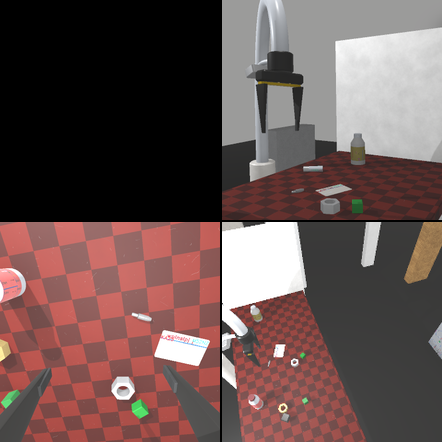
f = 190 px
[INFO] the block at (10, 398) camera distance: 36.2 cm.
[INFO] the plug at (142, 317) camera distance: 31.0 cm.
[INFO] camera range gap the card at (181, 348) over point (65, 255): 4.9 cm.
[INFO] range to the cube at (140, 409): 36.3 cm.
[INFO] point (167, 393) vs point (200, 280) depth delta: 8.1 cm.
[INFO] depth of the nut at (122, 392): 36.8 cm.
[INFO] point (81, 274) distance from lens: 29.8 cm.
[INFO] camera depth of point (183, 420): 40.0 cm.
